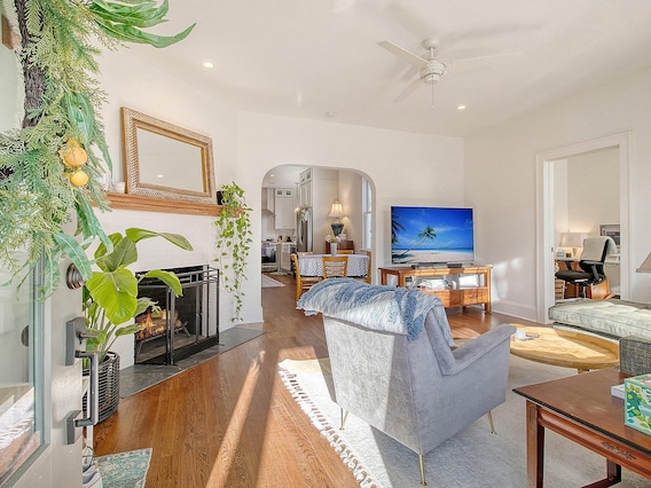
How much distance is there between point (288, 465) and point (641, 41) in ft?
14.1

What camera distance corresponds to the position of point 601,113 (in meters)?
4.10

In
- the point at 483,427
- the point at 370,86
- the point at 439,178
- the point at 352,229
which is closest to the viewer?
the point at 483,427

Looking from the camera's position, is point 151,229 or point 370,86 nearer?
point 151,229

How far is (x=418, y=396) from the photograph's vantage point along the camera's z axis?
1.62 m

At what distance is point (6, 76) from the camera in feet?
1.79

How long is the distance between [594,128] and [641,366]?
3.47m

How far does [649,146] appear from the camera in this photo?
367 centimetres

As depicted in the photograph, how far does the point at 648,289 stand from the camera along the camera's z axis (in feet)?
12.1

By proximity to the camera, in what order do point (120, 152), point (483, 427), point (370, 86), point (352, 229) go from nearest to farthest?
point (483, 427) → point (120, 152) → point (370, 86) → point (352, 229)

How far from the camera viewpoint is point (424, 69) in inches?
126

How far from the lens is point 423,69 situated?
3.21 metres

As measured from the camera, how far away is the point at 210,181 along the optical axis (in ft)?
13.2

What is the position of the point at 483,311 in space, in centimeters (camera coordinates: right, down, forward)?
(239, 102, 551)

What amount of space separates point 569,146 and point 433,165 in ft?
6.31

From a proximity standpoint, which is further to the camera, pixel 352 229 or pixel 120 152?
pixel 352 229

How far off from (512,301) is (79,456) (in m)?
5.47

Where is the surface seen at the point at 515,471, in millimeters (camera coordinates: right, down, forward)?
(910, 1093, 1745)

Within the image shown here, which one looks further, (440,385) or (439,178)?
(439,178)

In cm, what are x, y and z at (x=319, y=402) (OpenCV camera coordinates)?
(-5, 110, 249)

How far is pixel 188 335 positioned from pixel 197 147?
6.61ft

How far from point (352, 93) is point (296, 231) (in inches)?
301

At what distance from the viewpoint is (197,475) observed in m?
1.70
